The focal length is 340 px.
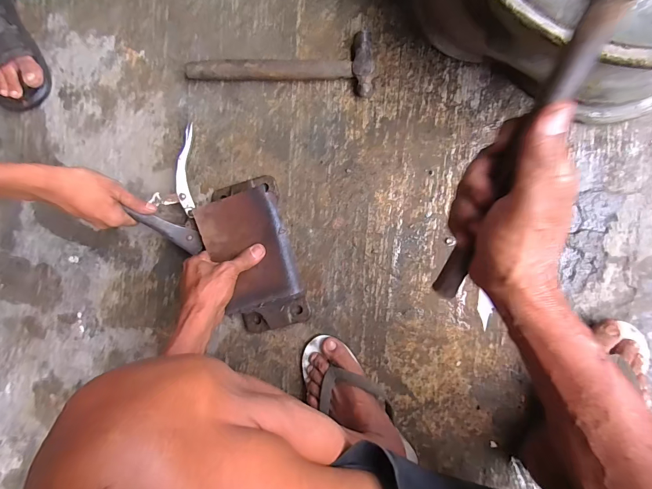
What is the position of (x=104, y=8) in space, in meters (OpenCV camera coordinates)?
(-0.375, -0.400, 0.571)

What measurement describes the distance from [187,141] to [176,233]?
0.148m

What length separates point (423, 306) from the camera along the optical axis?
51.6 centimetres

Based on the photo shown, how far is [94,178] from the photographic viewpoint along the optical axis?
1.488 feet

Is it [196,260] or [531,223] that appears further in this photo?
[196,260]

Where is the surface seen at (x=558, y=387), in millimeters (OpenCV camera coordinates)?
(166, 102, 240)

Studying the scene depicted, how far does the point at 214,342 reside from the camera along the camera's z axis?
22.30 inches

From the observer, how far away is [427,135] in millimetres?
510

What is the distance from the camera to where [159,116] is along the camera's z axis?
0.565m

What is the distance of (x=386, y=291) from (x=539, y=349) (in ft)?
0.940

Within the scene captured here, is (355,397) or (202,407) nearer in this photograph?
(202,407)

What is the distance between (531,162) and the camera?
21.3 centimetres

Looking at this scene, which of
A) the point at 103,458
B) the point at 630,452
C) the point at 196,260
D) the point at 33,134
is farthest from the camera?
the point at 33,134

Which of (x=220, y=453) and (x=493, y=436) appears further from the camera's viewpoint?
(x=493, y=436)

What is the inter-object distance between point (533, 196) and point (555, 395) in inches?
5.83

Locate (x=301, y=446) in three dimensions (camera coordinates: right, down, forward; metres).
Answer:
(-0.019, 0.156, 0.259)

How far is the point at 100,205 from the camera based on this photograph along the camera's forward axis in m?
0.457

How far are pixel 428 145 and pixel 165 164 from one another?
1.422 feet

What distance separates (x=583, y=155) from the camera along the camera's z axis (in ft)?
1.577

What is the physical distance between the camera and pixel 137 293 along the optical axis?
583mm

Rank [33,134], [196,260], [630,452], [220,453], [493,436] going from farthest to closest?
[33,134]
[493,436]
[196,260]
[630,452]
[220,453]

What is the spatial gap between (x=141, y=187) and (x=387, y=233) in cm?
42.3

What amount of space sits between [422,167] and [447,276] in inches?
10.58
